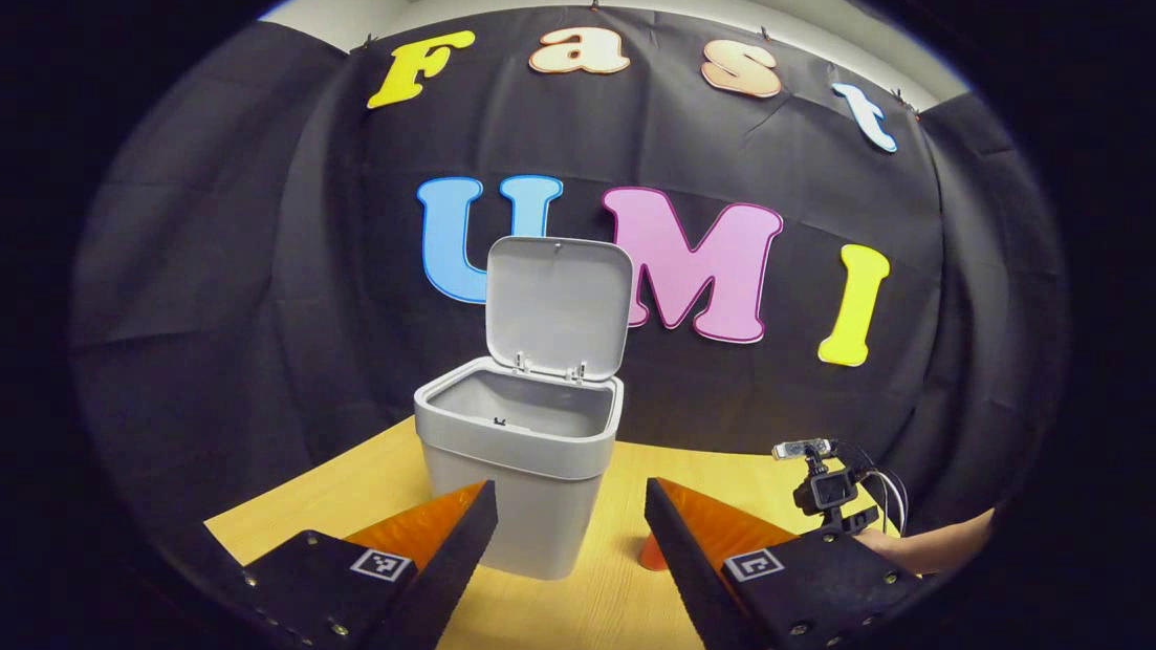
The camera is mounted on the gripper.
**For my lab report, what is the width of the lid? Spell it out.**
nineteen centimetres

